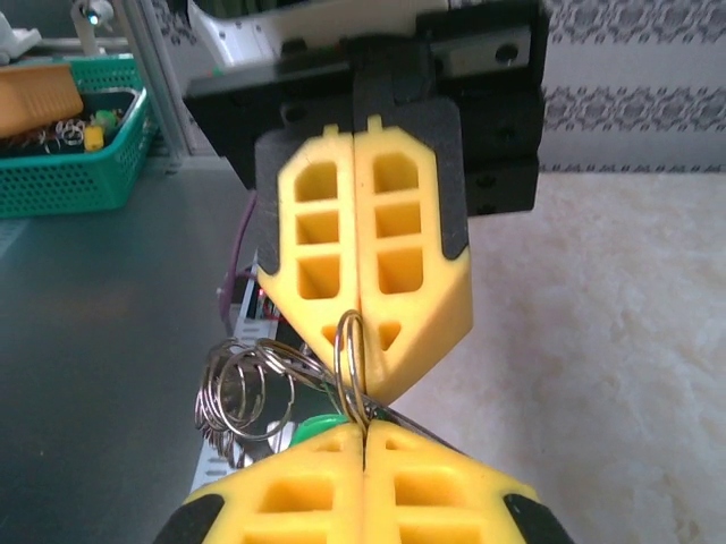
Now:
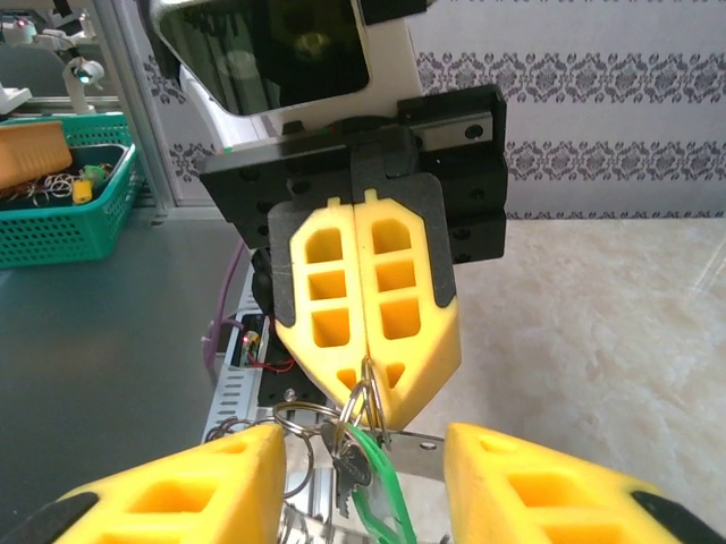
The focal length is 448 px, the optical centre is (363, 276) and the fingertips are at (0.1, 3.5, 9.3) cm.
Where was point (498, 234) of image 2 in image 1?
[528, 182]
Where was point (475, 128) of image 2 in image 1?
[509, 48]
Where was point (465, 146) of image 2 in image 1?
[495, 74]
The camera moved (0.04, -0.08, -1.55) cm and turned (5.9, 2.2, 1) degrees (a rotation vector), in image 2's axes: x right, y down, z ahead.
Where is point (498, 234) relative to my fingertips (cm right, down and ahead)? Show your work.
In image 1: (528, 182)
Lens distortion: small
With the camera's turn undone = (528, 182) rotated by (-5.9, -2.2, -1) degrees = (505, 228)
Parallax in x = 505 − 498 = 7 px, too small to triangulate
Estimated depth ≈ 17.0 cm
Right of the camera = (x − centre x) × depth ÷ focal length = (498 − 363) × 17.0 ÷ 448 = 5.1 cm
Down from the camera = (y − centre y) × depth ÷ focal length = (234 − 276) × 17.0 ÷ 448 = -1.6 cm
From the fingertips = (right, down, depth) − fingertips = (5.1, -1.6, 17.0) − (0.1, 3.5, 9.3) = (5.0, -5.1, 7.7) cm
Is that point where the fingertips would close? no
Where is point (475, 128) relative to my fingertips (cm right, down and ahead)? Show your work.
In image 1: (509, 48)
Lens distortion: too large to triangulate
Estimated depth ≈ 14.6 cm
Right of the camera = (x − centre x) × depth ÷ focal length = (475 − 363) × 14.6 ÷ 448 = 3.6 cm
Down from the camera = (y − centre y) × depth ÷ focal length = (128 − 276) × 14.6 ÷ 448 = -4.8 cm
From the fingertips = (right, down, depth) − fingertips = (3.6, -4.8, 14.6) − (0.1, 3.5, 9.3) = (3.5, -8.3, 5.3) cm
Is that point where the fingertips would close? no
